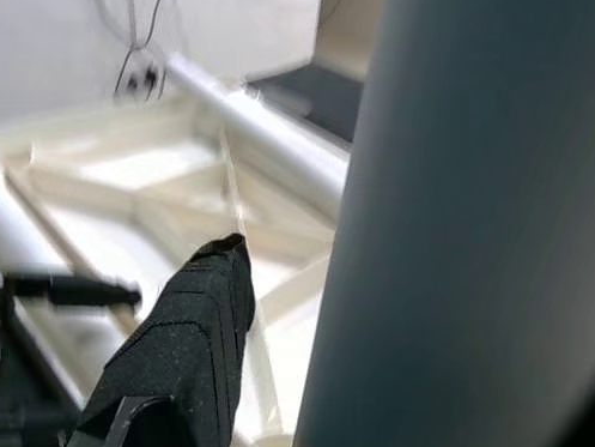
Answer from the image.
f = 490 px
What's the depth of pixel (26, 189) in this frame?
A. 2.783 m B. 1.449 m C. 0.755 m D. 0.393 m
D
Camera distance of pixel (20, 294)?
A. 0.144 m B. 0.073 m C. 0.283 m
C
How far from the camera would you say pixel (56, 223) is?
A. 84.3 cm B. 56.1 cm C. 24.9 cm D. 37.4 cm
D
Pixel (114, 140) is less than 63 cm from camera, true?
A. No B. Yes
B
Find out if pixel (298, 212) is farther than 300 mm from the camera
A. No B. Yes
B
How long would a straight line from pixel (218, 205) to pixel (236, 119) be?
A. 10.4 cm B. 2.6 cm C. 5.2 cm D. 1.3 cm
A
